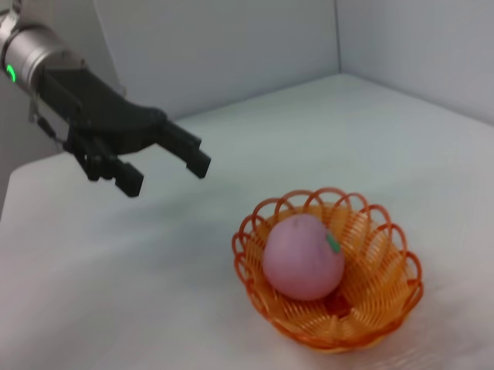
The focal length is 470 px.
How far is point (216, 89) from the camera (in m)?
0.825
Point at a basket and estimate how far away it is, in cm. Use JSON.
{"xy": [382, 263], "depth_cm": 35.7}
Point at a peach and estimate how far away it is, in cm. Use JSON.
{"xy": [302, 258], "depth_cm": 33.5}
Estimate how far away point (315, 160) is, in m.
0.579
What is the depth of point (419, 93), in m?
0.698
